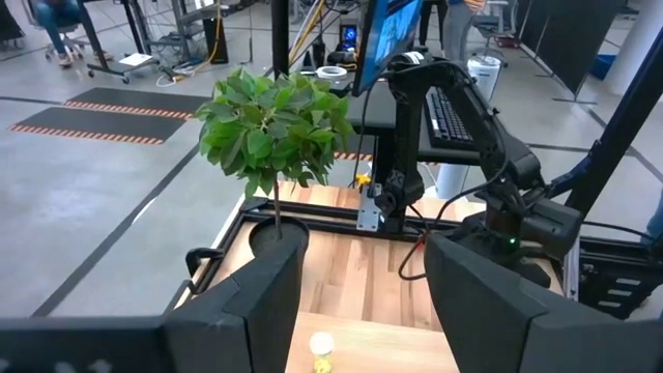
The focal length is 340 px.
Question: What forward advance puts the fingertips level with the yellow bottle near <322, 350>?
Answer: About 19.4 centimeters

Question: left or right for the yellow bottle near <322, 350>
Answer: Left

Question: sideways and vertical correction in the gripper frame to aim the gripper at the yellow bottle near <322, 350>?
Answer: Left 2.4 centimeters, then down 24.2 centimeters

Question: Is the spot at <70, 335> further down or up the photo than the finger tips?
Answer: Down

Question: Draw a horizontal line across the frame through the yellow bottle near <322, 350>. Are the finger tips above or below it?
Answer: Above

